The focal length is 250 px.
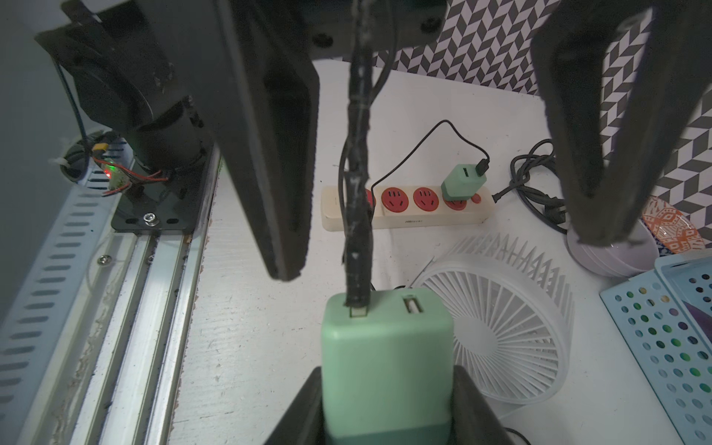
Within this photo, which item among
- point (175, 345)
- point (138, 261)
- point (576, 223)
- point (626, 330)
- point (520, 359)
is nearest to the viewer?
point (576, 223)

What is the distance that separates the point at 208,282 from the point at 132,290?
0.063m

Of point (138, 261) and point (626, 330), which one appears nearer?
point (138, 261)

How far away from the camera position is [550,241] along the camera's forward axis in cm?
39.6

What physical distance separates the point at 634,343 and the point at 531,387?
0.256 metres

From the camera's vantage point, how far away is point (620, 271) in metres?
0.333

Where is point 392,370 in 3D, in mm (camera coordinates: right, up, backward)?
(6, -36, -68)

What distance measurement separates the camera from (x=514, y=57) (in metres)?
0.601

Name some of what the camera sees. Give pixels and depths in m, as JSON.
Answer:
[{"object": "white fan", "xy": [501, 327], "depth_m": 0.186}, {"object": "cream power strip", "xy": [408, 220], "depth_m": 0.330}, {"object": "mint-green square plastic USB charger", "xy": [385, 346], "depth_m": 0.067}]

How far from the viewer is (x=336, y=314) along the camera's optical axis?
0.072 meters

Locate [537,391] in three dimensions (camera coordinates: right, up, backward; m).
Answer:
(0.129, -0.115, -0.190)

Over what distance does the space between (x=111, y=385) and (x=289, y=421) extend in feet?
0.824

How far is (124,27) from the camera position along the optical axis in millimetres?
174

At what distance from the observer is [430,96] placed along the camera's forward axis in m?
0.514

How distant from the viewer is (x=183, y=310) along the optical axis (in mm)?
240

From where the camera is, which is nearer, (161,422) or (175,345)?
(161,422)

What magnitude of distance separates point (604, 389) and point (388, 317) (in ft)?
1.298

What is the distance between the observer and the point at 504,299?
0.576ft
